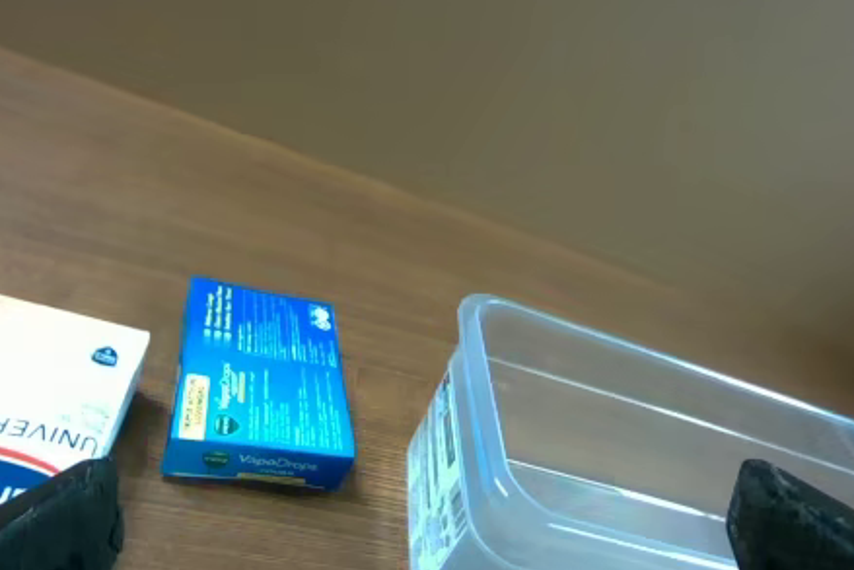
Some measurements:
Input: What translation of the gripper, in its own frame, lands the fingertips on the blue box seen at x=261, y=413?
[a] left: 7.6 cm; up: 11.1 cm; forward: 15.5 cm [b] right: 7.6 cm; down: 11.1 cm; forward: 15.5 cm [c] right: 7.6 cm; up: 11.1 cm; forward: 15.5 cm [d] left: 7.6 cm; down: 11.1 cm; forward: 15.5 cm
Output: d
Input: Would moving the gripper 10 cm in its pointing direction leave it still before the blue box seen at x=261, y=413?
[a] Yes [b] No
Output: a
